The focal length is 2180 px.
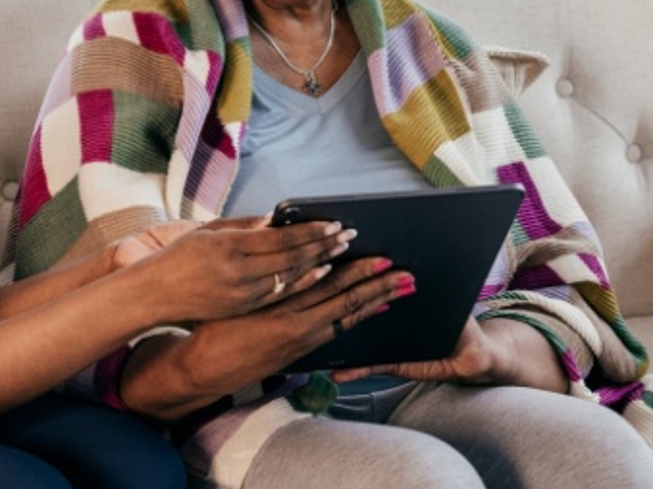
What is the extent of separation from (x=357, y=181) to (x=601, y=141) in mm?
393

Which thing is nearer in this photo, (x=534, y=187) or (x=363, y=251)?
(x=363, y=251)

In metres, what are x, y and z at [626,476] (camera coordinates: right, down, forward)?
(0.24, 0.18, 1.72)

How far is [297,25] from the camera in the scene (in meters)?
2.05

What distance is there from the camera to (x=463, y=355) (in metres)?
1.86

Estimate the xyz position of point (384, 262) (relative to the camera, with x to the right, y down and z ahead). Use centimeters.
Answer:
(4, 1, 164)

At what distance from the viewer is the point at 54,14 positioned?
2.17 meters

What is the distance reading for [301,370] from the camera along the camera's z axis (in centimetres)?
179

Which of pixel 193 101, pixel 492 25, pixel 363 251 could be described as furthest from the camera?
pixel 492 25

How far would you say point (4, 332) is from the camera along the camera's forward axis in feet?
5.42

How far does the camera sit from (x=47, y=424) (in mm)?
1784

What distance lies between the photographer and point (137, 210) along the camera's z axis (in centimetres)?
189

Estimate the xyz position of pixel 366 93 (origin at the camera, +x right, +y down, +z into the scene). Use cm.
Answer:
(4, -14, 206)

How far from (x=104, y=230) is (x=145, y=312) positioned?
0.92ft

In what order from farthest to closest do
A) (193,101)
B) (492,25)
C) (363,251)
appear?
(492,25) → (193,101) → (363,251)

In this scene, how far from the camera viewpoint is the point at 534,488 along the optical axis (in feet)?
5.73

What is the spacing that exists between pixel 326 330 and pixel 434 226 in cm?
12

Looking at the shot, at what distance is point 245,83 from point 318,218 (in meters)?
0.40

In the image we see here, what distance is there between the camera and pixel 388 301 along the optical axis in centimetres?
167

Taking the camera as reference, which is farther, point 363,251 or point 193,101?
point 193,101

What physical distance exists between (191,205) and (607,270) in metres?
0.55

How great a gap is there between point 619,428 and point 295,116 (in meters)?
0.45
